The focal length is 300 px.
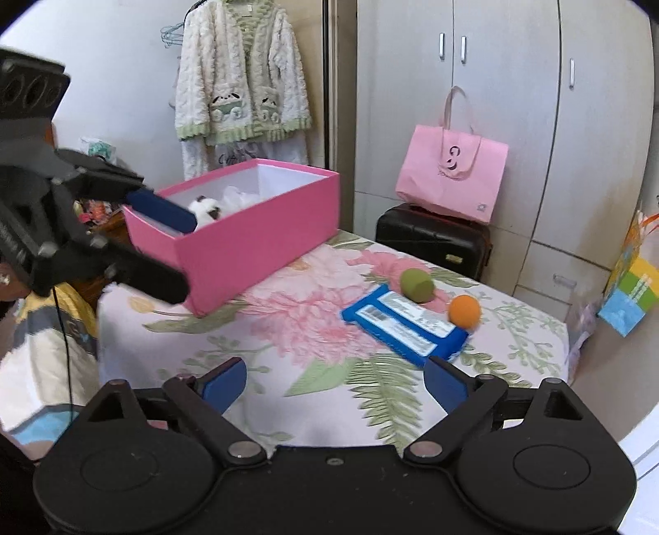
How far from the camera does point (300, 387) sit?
27.5 cm

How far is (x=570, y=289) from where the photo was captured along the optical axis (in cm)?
86.0

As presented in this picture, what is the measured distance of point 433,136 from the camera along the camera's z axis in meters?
0.834

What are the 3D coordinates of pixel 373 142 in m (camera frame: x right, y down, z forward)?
(0.146, -0.545, 1.018)

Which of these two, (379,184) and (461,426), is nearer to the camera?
(461,426)

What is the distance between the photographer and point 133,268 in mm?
110

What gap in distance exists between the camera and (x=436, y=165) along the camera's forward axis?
839mm

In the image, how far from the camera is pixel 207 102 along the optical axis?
2.824 ft

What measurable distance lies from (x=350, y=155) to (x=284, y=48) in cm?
58.1

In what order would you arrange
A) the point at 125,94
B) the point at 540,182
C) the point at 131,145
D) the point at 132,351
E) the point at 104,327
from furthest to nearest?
1. the point at 131,145
2. the point at 125,94
3. the point at 540,182
4. the point at 104,327
5. the point at 132,351

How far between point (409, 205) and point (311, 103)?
648 millimetres

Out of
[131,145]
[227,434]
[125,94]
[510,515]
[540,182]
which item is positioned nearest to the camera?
[510,515]

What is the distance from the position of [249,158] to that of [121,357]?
1.433m

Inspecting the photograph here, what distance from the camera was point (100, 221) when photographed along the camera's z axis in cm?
98.3

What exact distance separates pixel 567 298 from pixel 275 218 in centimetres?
106.0

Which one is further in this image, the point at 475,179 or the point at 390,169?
the point at 390,169

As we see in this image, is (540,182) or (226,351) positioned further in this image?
(540,182)

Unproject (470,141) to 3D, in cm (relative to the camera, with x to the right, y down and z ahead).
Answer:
(40.8, -44.8, 77.3)

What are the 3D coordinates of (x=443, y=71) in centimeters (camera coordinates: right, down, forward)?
(34.9, -70.0, 74.4)

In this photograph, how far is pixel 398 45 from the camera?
76.3 cm

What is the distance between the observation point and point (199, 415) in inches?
2.64

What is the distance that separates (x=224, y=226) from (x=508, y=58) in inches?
37.21

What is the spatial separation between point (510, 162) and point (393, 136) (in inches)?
16.34
